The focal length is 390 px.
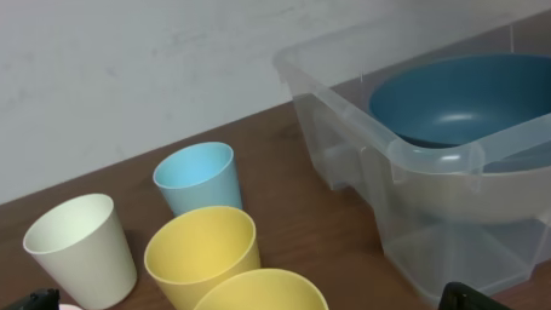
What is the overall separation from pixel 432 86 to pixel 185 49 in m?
0.33

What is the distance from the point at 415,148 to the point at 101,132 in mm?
490

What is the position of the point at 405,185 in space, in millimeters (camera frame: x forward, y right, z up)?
(245, 78, -19)

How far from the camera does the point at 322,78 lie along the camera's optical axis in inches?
16.63

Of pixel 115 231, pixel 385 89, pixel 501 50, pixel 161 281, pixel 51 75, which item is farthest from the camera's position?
pixel 51 75

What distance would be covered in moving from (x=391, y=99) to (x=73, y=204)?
0.32 meters

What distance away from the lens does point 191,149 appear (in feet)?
1.22

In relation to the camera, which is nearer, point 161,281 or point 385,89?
point 161,281

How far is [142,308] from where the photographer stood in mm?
328

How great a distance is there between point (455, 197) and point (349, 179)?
0.19 m

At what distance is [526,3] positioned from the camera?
459mm

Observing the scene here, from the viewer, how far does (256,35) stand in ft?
1.91

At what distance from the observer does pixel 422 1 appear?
0.63 metres

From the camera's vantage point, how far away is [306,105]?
372 millimetres

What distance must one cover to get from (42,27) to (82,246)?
1.147 ft

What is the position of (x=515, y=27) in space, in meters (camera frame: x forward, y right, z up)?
(0.469, 0.269, 0.144)

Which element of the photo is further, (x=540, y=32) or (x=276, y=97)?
(x=276, y=97)

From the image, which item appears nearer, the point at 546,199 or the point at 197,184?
the point at 546,199

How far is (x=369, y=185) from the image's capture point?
0.30m

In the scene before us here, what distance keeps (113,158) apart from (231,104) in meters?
0.20

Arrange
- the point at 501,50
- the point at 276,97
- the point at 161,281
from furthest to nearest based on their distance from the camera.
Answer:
1. the point at 276,97
2. the point at 501,50
3. the point at 161,281

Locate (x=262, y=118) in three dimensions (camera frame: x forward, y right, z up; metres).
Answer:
(0.622, -0.022, 0.057)

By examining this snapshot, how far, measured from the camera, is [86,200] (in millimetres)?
336
